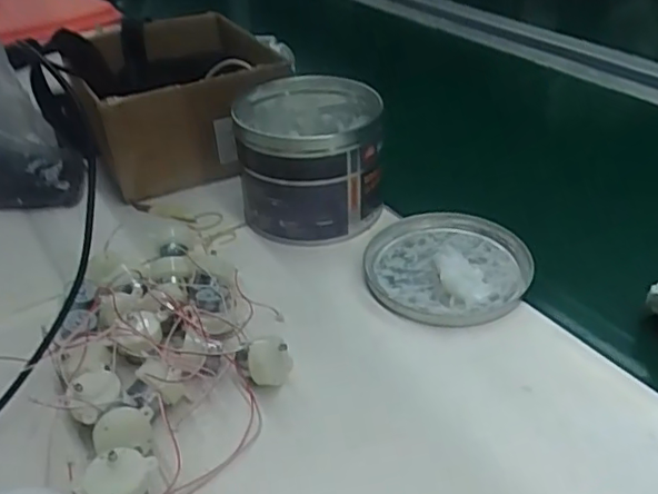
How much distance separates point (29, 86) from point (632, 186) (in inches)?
46.72

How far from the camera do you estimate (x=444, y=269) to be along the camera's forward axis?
1.624 ft

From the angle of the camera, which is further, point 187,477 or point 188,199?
point 188,199

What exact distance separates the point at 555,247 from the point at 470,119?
0.500 m

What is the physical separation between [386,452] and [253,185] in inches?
9.79

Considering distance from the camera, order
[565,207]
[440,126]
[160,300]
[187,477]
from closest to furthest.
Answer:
1. [187,477]
2. [160,300]
3. [440,126]
4. [565,207]

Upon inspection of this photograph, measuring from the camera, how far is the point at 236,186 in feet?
2.037

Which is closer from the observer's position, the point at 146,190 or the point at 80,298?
the point at 80,298

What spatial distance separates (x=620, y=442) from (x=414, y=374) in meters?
0.129

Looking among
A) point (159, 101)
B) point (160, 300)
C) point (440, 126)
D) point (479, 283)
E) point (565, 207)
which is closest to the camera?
point (160, 300)

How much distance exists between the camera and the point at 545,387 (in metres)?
0.407

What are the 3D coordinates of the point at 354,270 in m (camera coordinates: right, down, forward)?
(0.020, 0.019, 0.513)

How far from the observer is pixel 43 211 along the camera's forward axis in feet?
1.950

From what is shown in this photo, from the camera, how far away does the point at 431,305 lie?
18.76 inches

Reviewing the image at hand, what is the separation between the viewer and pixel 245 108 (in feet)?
1.964

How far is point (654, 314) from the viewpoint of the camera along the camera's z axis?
1.518 ft

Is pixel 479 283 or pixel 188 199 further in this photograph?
pixel 188 199

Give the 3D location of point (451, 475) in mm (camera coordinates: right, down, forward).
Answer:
(71, 131, 364)

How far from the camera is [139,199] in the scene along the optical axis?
591 millimetres

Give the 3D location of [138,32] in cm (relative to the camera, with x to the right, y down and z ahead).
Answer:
(-20.1, -22.6, 66.8)

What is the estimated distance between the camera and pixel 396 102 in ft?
3.547

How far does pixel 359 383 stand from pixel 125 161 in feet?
1.022

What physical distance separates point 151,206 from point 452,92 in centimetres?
76.7
